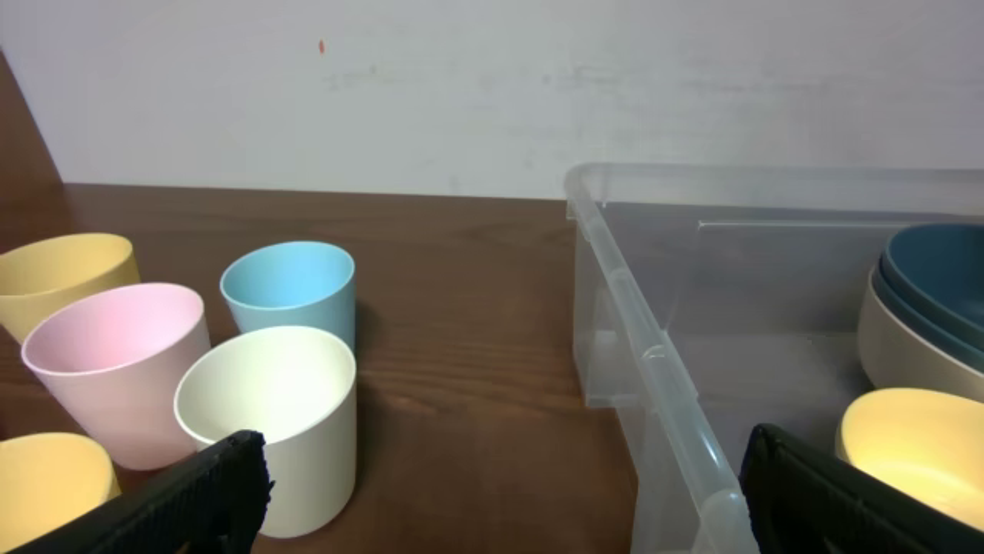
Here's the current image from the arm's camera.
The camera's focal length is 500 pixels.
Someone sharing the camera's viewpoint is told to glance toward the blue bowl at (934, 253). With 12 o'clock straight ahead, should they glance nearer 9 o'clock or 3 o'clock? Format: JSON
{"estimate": "3 o'clock"}
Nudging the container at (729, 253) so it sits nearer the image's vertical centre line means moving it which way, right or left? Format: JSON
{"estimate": "left"}
